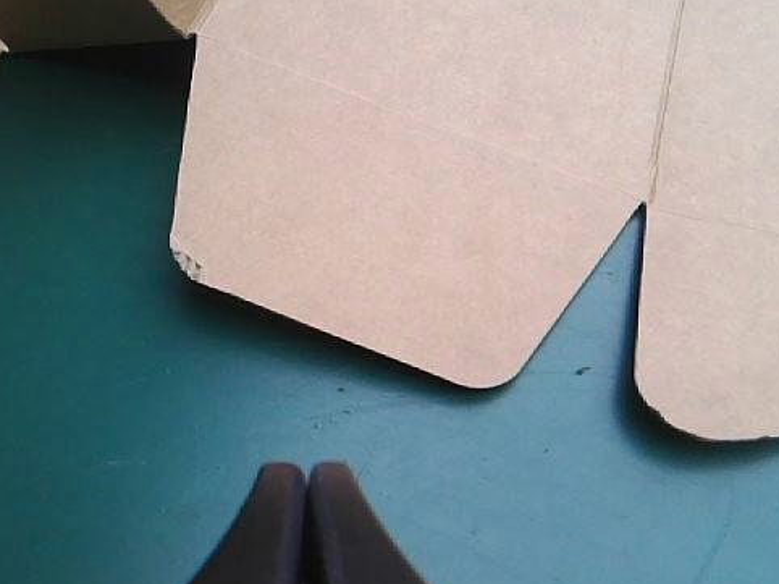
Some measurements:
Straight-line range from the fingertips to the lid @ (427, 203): 0.194 meters.
